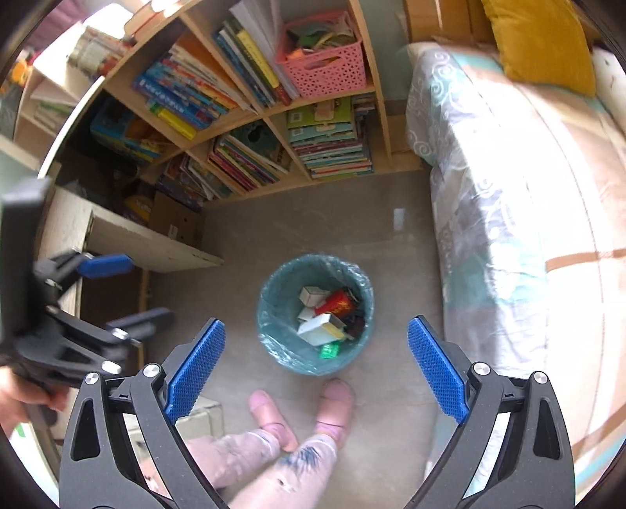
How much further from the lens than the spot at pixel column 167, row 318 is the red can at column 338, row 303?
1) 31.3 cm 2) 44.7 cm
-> 2
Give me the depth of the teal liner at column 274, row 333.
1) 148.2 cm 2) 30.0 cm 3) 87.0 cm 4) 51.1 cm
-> 4
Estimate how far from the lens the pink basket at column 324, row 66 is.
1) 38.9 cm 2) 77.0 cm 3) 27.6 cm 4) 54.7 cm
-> 1
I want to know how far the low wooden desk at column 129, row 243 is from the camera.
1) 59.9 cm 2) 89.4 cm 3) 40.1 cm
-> 1
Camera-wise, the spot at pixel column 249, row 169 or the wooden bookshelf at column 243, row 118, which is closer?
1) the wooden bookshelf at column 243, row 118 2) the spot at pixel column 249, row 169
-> 1
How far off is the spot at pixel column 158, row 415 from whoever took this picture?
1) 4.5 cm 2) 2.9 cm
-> 1
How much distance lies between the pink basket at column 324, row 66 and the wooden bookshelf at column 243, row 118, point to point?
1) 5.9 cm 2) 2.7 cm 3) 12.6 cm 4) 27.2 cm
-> 4
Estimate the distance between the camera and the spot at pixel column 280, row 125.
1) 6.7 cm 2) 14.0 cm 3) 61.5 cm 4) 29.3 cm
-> 3
